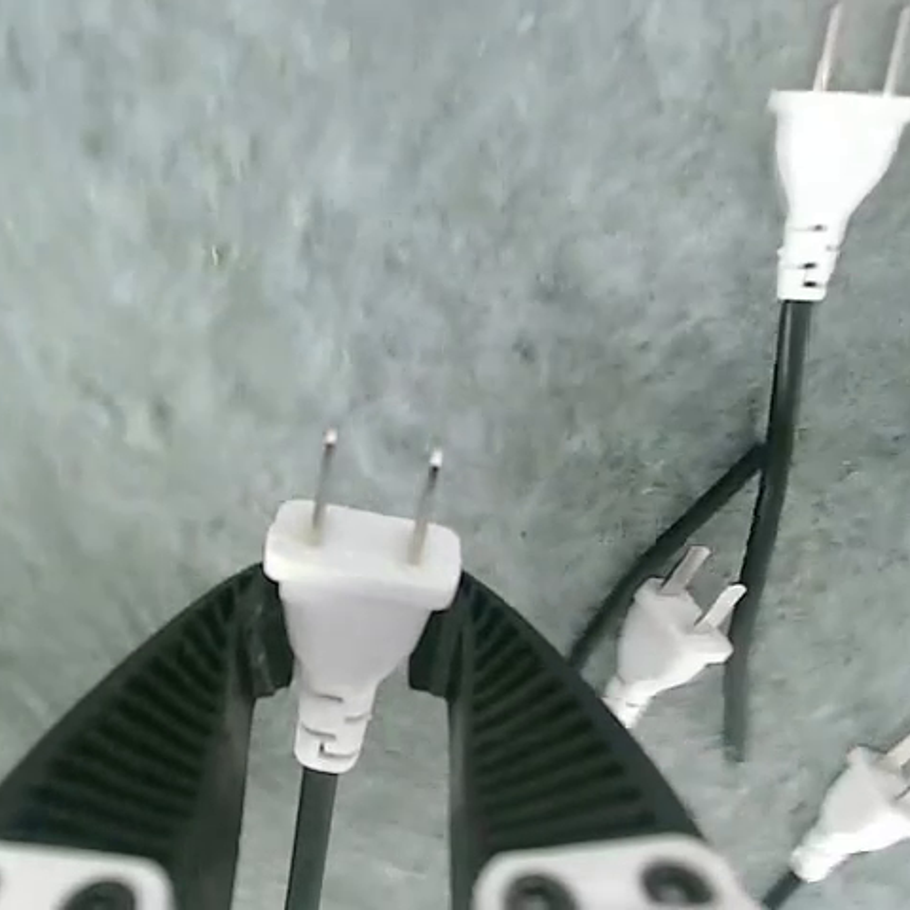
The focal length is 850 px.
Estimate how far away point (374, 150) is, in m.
0.169
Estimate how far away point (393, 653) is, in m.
0.124
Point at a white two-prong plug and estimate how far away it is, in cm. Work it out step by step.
Location: (361, 564)
Edge pixels: (266, 545), (417, 636)
Span in the image = √((417 - 266)² + (636 - 545)²) = 176 px
Real span ≈ 2.5 cm
Distance from the camera = focal length × real span / span in the image = 850 × 2.5 / 176 = 12.1 cm
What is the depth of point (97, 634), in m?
0.208
